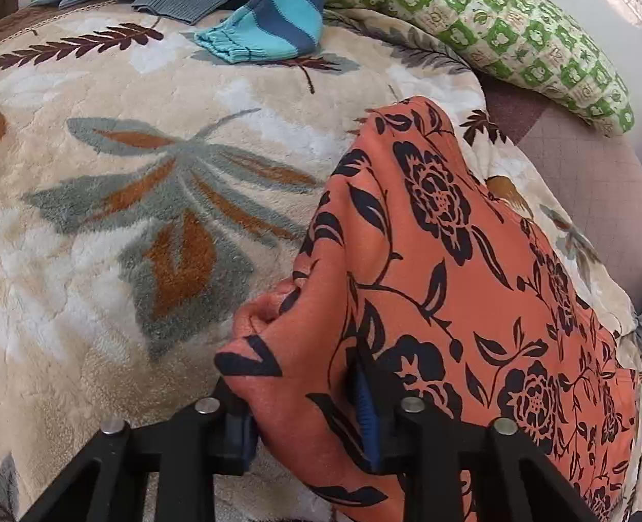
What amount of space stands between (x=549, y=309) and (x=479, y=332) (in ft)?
0.339

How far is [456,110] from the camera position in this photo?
1.031 ft

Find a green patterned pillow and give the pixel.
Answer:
[485, 20]

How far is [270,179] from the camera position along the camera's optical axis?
169 mm

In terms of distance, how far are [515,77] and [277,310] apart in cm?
44.9

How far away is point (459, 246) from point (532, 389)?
0.348 ft

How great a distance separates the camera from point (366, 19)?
1.026 feet

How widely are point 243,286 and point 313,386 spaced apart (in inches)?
2.53

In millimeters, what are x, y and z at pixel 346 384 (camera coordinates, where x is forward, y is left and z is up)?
(96, -8, -40)

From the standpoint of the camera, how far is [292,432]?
7.7 centimetres

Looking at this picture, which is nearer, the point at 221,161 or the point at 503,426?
the point at 503,426

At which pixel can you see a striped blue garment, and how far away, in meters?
(276, 20), 0.249 meters

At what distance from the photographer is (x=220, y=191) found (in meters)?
0.151

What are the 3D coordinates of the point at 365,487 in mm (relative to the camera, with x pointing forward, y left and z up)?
(83, -15, -73)

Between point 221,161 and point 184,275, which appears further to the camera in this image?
point 221,161

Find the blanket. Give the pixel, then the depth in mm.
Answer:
(101, 220), 115 mm

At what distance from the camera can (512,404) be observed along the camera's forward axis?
0.481 ft

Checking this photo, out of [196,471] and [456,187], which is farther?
[456,187]

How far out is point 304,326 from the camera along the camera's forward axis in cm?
8.7

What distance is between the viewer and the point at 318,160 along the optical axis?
0.193 m
